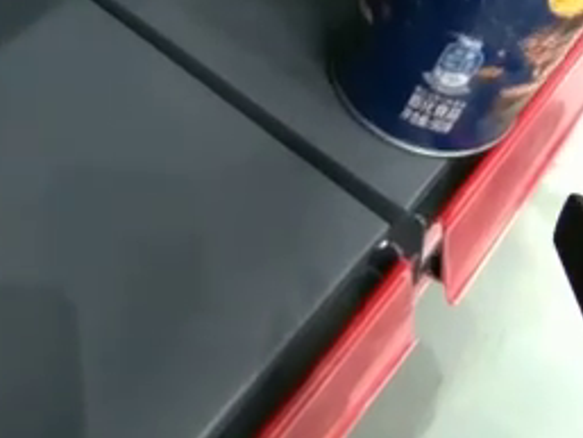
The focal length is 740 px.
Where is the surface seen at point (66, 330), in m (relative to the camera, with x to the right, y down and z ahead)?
(-0.061, 0.030, 0.198)

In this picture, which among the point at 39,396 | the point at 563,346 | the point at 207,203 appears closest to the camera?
the point at 39,396

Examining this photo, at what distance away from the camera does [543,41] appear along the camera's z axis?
8.56 inches

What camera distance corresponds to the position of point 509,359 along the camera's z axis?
1.34 meters

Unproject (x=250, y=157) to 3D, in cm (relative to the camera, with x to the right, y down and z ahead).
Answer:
(-1.3, -1.9, 24.0)

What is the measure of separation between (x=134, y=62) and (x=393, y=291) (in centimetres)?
11.3

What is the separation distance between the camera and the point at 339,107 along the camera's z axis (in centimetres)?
25.7

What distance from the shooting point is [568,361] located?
54.18 inches

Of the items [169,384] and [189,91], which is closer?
[169,384]

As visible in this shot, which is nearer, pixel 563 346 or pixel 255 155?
pixel 255 155

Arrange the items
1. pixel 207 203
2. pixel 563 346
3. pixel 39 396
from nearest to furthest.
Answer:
1. pixel 39 396
2. pixel 207 203
3. pixel 563 346

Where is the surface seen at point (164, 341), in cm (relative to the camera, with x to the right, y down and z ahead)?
(-3.5, 3.4, 20.3)

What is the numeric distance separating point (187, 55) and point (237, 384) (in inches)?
4.54

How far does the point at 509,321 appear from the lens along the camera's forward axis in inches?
54.39

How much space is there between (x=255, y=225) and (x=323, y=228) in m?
0.02

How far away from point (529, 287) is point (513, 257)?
0.204 ft

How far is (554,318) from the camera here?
4.642ft

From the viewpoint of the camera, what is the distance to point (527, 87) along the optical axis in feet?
0.77

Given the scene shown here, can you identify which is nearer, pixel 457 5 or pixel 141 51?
pixel 457 5

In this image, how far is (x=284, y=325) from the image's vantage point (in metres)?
0.21

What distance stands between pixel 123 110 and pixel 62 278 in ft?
0.20

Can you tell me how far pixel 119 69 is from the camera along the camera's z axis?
246 mm

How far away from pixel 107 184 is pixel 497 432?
117.2 centimetres
